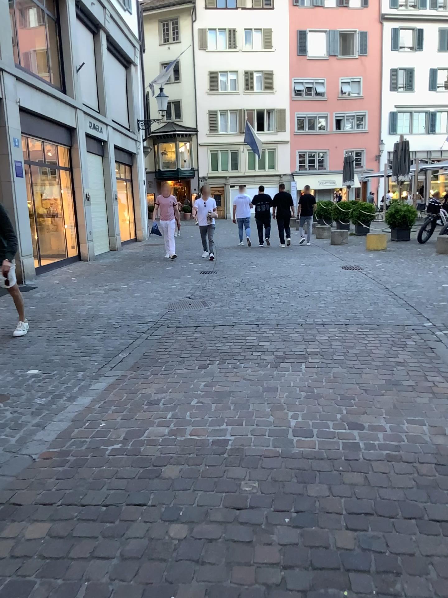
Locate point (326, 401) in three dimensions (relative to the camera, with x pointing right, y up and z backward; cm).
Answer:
(66, -70, -317)

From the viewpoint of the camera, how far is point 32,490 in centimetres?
235

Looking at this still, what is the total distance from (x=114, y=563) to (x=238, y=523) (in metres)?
0.49

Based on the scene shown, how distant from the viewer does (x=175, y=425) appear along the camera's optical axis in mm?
2943

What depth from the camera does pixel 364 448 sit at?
2.54 m

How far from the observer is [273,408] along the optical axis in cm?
310

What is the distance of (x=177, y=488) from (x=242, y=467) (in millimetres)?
343

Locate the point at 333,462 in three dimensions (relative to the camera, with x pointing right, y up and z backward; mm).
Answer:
(540, -829, -2416)

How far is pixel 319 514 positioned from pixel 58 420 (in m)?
1.83

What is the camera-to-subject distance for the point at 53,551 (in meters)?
1.90

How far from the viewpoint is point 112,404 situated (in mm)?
3348

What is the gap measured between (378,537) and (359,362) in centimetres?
217

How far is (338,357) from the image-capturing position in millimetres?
4082

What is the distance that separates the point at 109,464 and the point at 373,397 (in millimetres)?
1718

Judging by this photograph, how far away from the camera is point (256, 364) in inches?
158

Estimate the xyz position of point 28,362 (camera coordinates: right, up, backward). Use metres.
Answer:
(-1.72, -0.61, -4.36)

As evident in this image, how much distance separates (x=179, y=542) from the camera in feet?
6.22
